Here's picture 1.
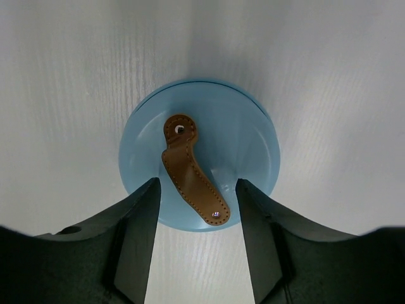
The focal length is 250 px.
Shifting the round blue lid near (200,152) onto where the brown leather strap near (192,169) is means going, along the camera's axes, 0.5 centimeters to the left, 1.0 centimeters down and 0.4 centimeters back.
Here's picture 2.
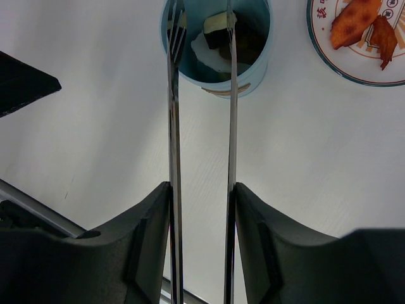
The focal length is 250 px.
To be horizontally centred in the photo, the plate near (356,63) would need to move left.
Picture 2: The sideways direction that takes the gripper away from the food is left.
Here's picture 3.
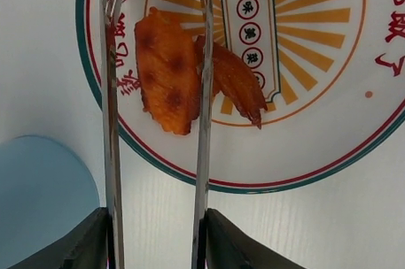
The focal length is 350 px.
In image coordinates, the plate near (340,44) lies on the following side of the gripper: right.
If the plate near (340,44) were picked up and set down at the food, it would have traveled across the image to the left.
